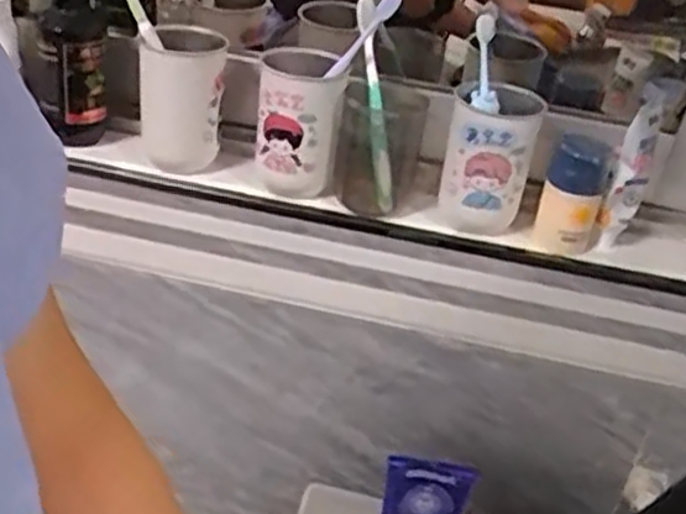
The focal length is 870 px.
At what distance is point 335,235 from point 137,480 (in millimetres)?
431

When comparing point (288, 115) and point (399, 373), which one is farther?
point (399, 373)

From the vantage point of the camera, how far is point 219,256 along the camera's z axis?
0.833 metres

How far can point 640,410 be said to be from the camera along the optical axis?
825 millimetres

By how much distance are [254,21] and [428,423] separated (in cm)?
44.8

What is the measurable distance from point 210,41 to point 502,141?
0.278 metres

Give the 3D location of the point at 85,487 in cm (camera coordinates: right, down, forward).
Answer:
(-11.0, 9.9, 37.4)

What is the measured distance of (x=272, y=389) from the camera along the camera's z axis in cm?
90.7

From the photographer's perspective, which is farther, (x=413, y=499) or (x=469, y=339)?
(x=469, y=339)

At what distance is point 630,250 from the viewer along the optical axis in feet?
2.612

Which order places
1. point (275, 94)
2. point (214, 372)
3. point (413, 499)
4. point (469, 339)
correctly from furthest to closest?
1. point (214, 372)
2. point (469, 339)
3. point (275, 94)
4. point (413, 499)

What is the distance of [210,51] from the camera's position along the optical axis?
77.8 cm

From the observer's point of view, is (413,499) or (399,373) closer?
(413,499)

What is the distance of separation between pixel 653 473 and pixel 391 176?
39.0 cm

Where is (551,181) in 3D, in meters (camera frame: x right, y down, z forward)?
(0.184, -0.067, 0.769)

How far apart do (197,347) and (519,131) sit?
39.3 centimetres

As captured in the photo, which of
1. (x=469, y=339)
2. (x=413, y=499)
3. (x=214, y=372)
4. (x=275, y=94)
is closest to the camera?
(x=413, y=499)

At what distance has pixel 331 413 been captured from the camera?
892mm

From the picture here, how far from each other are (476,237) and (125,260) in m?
0.341

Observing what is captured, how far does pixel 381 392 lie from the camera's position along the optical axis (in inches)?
34.21

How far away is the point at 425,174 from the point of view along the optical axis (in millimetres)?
851

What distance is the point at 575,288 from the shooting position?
30.64 inches

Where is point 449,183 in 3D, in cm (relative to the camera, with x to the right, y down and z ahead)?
(9.4, -6.5, 77.2)
